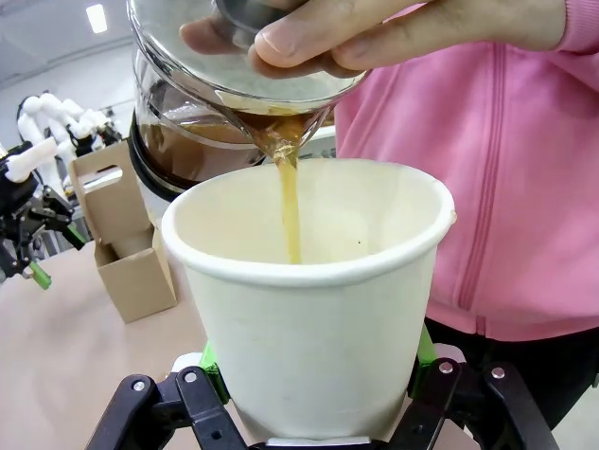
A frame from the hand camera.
Camera distance of point (118, 117)? Reply in plain English.
Answer: In camera coordinates, point (118, 117) has a depth of 529 centimetres.
What is the distance between the camera and point (529, 271)? Reply in plain English.
Answer: The distance from the camera to point (529, 271) comes out to 19 centimetres.
Please give distance of point (151, 263) from point (118, 117). Reply in plain English.
Answer: The straight-line distance between point (151, 263) and point (118, 117) is 604 centimetres.
Tell me if point (151, 263) is nearer to the camera than 100 centimetres.
Answer: Yes
Need the farther of point (295, 373) and point (30, 55) from the camera. Reply in plain English.
Answer: Depth comparison of point (295, 373) and point (30, 55): the farther is point (30, 55).
